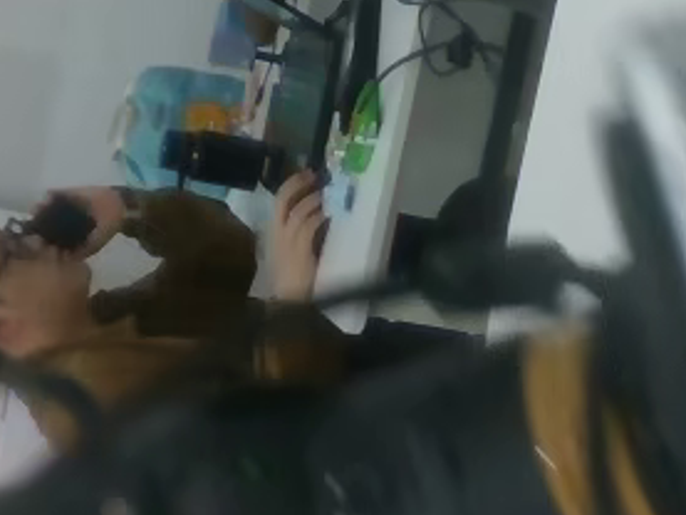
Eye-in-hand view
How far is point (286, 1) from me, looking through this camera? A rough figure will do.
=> Roughly 267 cm
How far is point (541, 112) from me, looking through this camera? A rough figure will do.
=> Roughly 89 cm
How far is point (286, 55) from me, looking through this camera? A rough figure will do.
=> Roughly 264 cm
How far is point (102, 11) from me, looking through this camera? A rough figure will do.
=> Roughly 336 cm
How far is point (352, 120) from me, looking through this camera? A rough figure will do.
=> Roughly 202 cm
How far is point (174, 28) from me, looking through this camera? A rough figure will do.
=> Roughly 338 cm
